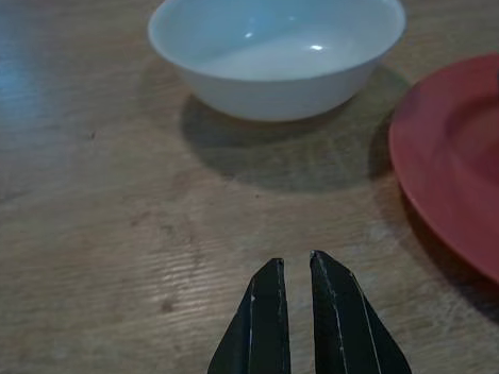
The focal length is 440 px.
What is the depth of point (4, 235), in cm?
21.7
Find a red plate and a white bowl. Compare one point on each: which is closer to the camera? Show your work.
Red plate: at (461, 173), depth ≈ 21.7 cm
White bowl: at (273, 45), depth ≈ 31.3 cm
Depths: 21.7 < 31.3
Closer to the camera: red plate
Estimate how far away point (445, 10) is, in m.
0.361
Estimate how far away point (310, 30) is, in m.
0.308
